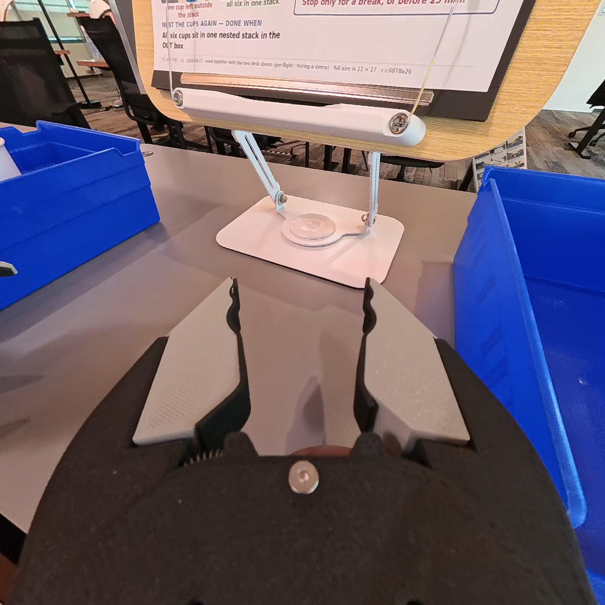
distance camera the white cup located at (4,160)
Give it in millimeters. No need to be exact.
263 millimetres
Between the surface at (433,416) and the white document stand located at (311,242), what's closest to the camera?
the surface at (433,416)
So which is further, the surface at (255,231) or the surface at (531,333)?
the surface at (255,231)
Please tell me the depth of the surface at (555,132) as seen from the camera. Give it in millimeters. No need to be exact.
3597 millimetres
